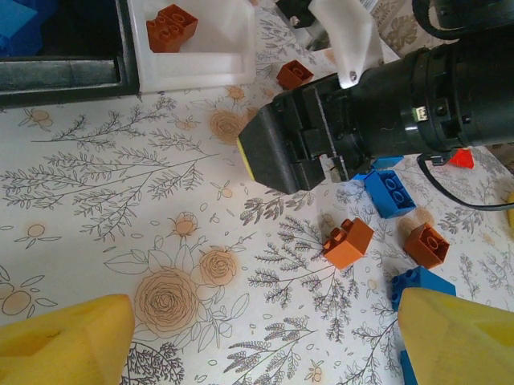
> Imagine sliding the floral table cover at (129, 194) to where the blue brick at (393, 202) is: how far left/right, up/down and forward/back does it go, by the camera's axes? (in cm) Positive means right and up and forward.
22.6, -0.8, 8.5
> Is the blue brick at (393, 202) too wide for the jaws at an opening of 2.1 cm?
yep
